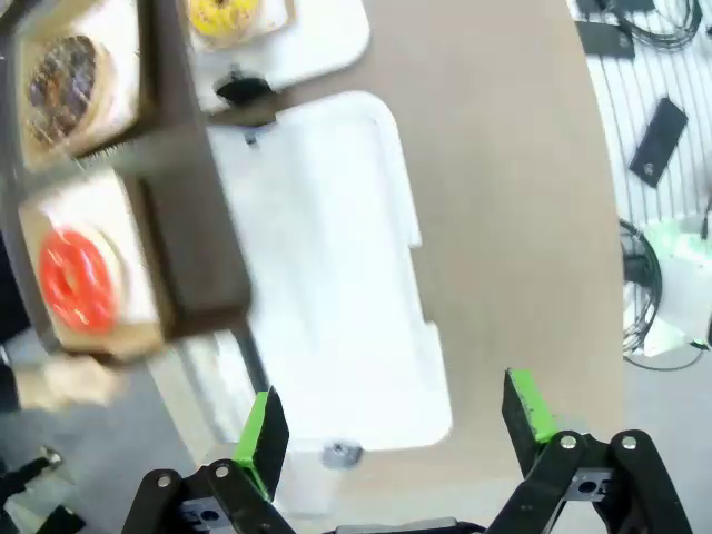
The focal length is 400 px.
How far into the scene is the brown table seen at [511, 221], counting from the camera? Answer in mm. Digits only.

439

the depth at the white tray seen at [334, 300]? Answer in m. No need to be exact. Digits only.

0.50

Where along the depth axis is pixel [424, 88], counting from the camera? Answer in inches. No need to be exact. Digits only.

16

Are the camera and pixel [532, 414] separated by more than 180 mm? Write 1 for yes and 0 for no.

0

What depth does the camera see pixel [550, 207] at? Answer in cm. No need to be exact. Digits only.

43

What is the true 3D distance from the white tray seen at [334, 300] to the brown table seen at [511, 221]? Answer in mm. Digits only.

233

